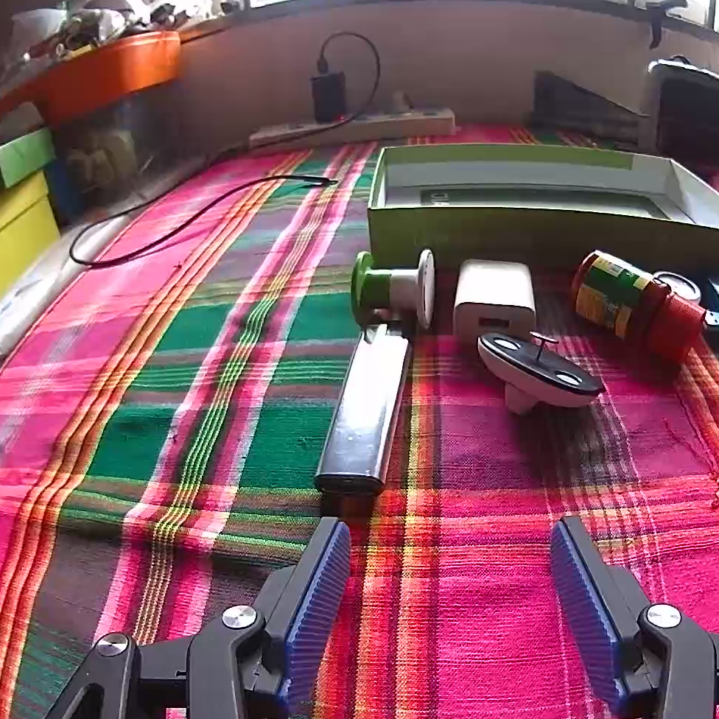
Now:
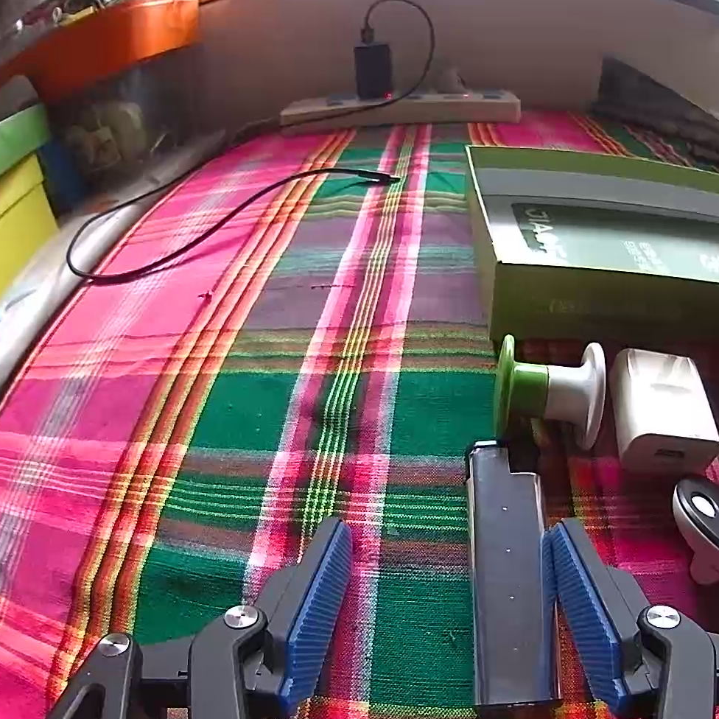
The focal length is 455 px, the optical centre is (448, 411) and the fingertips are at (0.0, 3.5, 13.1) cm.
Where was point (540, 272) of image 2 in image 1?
[401, 214]
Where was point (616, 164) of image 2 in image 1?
[522, 151]
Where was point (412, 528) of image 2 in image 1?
[292, 379]
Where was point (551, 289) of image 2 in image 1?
[412, 226]
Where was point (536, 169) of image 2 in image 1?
[447, 161]
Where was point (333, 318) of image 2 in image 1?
[266, 270]
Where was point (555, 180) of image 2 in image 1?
[462, 168]
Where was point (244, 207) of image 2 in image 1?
[211, 207]
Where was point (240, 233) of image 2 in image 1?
[208, 226]
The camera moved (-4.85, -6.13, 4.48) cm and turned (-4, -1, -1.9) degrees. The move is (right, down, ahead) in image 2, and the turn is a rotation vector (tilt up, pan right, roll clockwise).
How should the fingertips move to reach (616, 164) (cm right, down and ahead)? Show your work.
Match in image 1: (522, 151)
Lens distortion: too large to triangulate
Estimated depth: about 24.8 cm
Right of the camera: about 10.9 cm
Down from the camera: about -15.9 cm
Offset = (right, down, depth) - fingertips = (10.9, -15.9, 24.8) - (0.0, 3.5, 13.1) = (10.9, -19.4, 11.7) cm
Between the fingers? no
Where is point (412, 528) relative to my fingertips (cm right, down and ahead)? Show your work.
Match in image 1: (292, 379)
Lens distortion: small
Without the rotation = (292, 379) rotated by (4, 1, 1.9) degrees = (301, 342)
Disparity in y = 342 - 528 = -186 px
Pixels from centre = 342 - 411 = -69 px
Depth = (focal length * move down - pixels from centre * move ahead) / disparity = (455 * (-6.13) - (-69) * 4.48) / (-186) = (-2789.15 - (-309.12)) / (-186) = -2480.03 / (-186) = 13.3 cm
Right of the camera = (x - centre x) * depth / focal length = (412 - 448) * 13.3 / 455 = -1.1 cm
Down from the camera = (y - centre y) * depth / focal length = (528 - 411) * 13.3 / 455 = 3.4 cm
Offset = (right, down, depth) - fingertips = (-1.1, 3.4, 13.3) - (0.0, 3.5, 13.1) = (-1.1, -0.1, 0.2) cm
Between the fingers? yes
